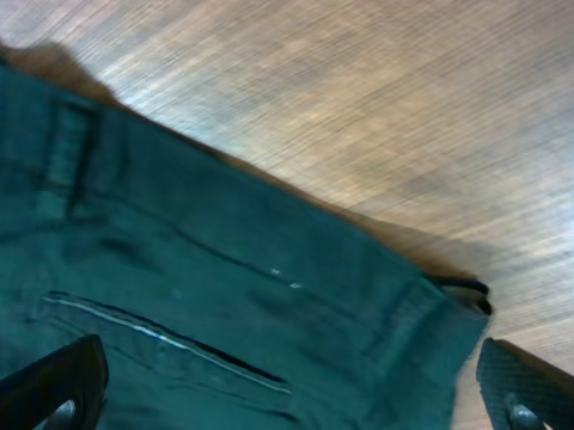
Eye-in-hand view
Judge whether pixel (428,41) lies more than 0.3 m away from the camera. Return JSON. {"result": false}
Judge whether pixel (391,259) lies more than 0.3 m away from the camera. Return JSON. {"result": false}
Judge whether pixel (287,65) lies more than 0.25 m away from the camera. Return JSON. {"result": false}
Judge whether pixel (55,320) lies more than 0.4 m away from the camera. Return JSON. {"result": false}
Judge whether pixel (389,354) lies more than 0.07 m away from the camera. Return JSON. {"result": true}
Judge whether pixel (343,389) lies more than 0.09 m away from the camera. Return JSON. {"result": true}
